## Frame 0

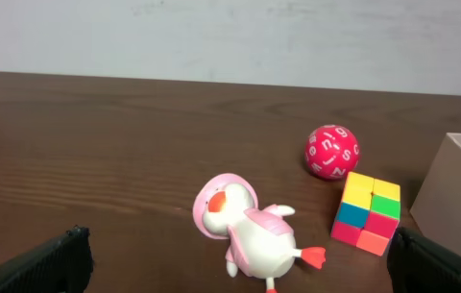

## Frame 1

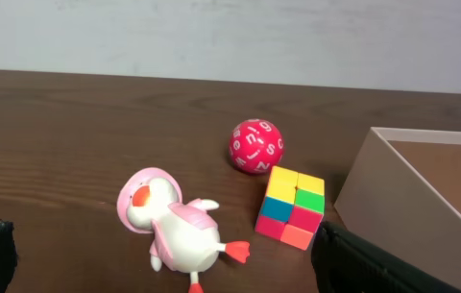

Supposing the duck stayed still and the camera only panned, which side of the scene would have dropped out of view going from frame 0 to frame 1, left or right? left
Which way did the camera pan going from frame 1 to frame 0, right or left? left
